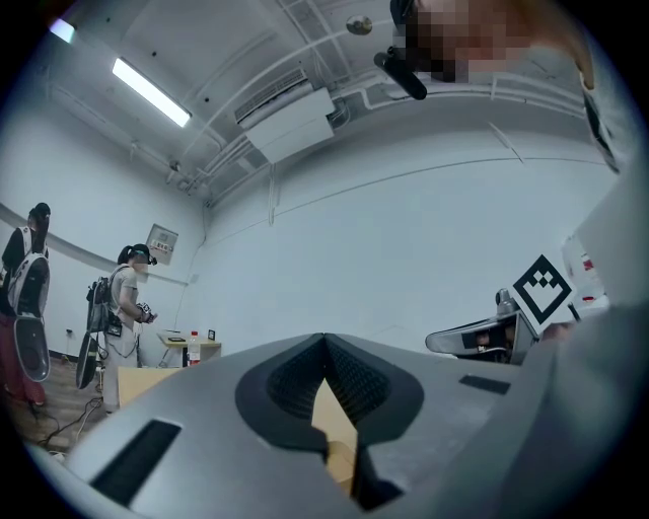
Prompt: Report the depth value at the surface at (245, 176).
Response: around 211.4 cm

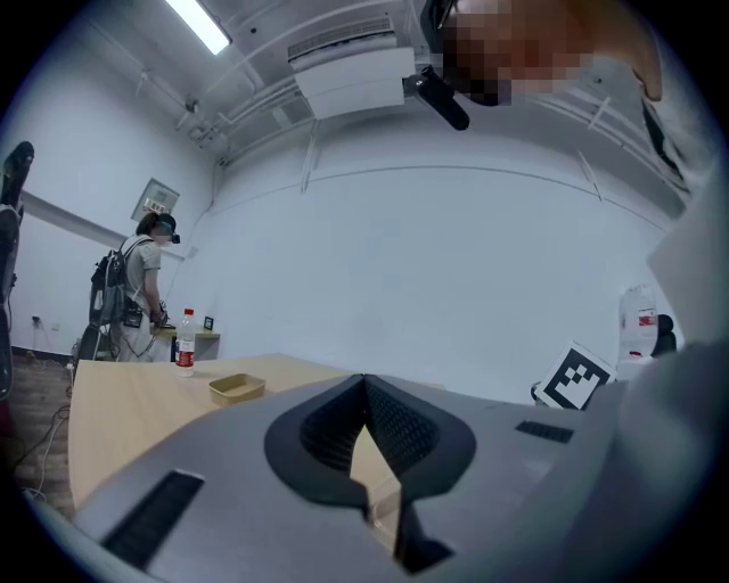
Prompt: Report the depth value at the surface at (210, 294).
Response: around 145.2 cm

